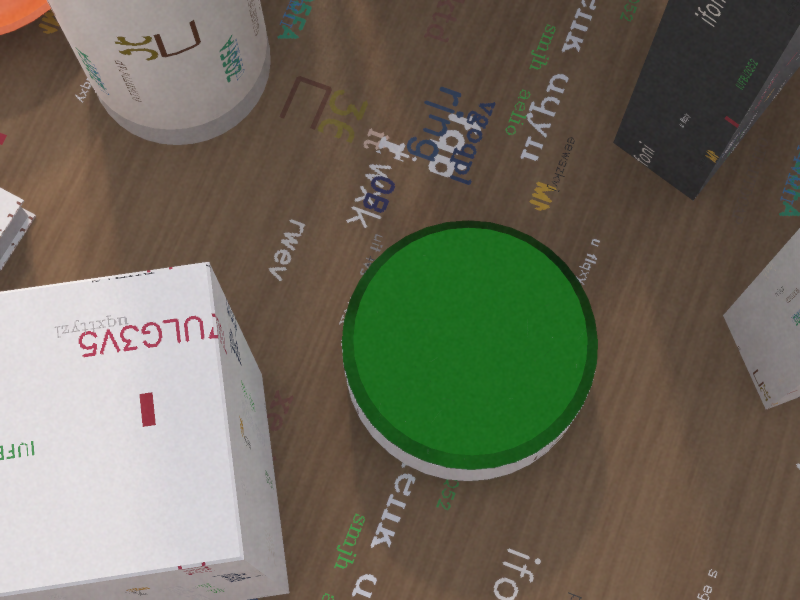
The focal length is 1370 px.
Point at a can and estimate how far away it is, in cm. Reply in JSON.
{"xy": [468, 349], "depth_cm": 44.9}
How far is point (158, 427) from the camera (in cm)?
34.0
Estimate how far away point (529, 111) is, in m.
0.509
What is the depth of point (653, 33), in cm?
51.8
